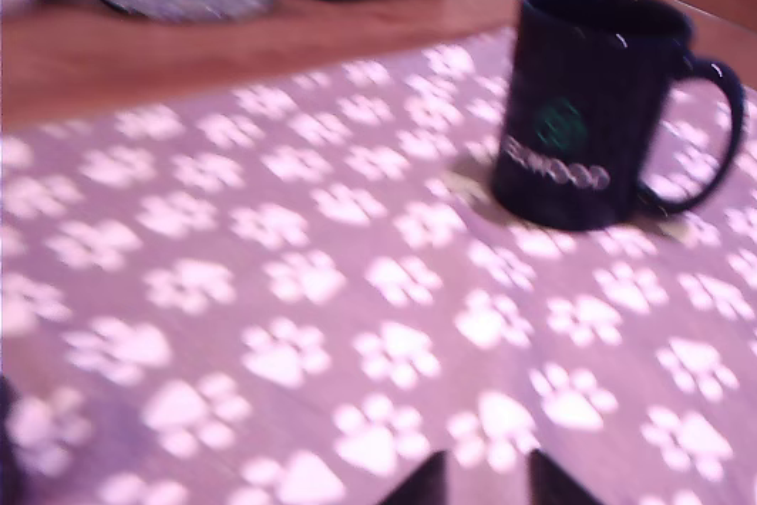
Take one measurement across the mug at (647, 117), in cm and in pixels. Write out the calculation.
Real size ≈ 10.9 cm
Endpoints: (508, 94), (741, 134)
Apparent size = √((741 - 508)² + (134 - 94)²) = 236 px
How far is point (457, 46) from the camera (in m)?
0.48
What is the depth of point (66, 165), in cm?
30.5
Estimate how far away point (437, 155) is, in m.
0.36
